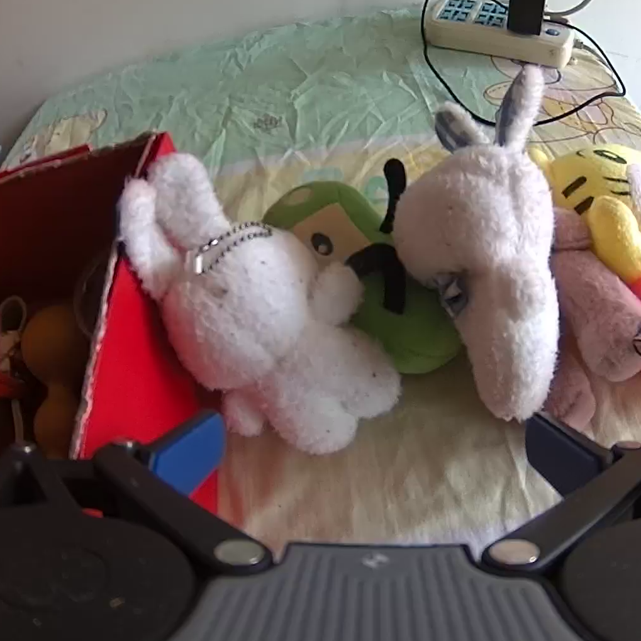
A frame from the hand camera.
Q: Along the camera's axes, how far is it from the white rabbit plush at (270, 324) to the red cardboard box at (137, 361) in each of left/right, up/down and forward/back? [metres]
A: Left 0.053 metres, down 0.015 metres, back 0.021 metres
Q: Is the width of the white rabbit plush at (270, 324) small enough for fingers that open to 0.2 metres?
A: Yes
